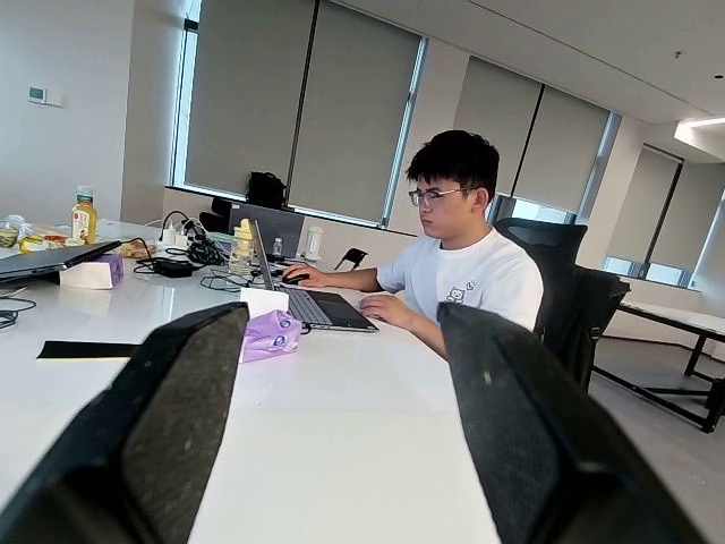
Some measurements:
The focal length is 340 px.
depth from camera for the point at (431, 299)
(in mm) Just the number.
984
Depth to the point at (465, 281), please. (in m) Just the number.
0.908
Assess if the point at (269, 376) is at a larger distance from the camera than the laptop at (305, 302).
no
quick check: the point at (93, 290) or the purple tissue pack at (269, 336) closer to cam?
purple tissue pack at (269, 336)
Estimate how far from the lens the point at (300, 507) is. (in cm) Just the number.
30.8
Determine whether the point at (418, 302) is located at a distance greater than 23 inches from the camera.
yes
